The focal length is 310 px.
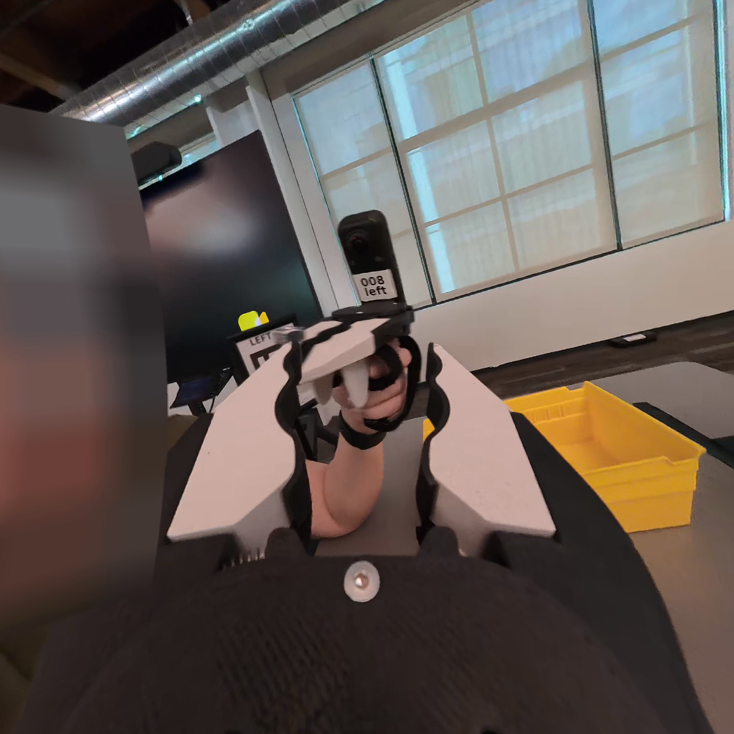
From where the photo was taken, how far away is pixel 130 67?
203.3 centimetres

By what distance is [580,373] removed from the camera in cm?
235.5

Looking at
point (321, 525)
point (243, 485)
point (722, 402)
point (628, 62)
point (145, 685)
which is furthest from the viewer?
point (628, 62)

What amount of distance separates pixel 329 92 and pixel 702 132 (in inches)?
113.19

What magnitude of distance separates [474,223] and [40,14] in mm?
3342

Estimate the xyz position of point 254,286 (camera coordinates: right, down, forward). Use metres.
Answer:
(-0.566, -0.405, 1.543)

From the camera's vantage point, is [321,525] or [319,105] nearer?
[321,525]

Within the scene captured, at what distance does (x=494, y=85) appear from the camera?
2.41 meters

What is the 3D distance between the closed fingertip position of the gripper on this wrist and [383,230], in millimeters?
154

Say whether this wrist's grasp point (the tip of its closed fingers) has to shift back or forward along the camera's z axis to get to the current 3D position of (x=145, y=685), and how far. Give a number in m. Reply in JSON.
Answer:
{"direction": "back", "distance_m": 0.112}

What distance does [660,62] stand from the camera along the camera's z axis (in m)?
2.21

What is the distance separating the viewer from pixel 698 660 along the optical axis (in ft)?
0.81

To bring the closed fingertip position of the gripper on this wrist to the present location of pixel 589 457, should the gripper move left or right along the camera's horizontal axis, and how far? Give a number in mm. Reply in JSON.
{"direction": "right", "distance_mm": 356}

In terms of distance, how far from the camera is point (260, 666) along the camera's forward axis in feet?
0.14

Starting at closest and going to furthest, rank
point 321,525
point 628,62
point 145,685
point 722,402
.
point 145,685, point 321,525, point 722,402, point 628,62

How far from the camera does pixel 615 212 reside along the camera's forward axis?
2.50 metres

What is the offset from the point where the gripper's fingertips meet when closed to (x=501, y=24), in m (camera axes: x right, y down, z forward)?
(1.003, -2.539, 2.142)

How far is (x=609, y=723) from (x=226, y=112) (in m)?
3.39

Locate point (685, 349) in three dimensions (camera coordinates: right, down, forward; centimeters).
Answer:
(229.8, -12.6, 222.4)

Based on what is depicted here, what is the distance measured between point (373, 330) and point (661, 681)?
0.19 meters

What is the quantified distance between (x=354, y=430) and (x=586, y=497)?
30.2 centimetres

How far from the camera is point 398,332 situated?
9.20 inches

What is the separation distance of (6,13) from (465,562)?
3.33 meters

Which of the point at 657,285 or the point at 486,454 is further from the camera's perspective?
the point at 657,285

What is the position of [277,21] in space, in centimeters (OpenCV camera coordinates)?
(-54.1, -208.0, 185.7)

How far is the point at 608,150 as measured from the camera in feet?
7.88

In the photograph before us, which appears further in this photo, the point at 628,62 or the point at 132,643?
the point at 628,62
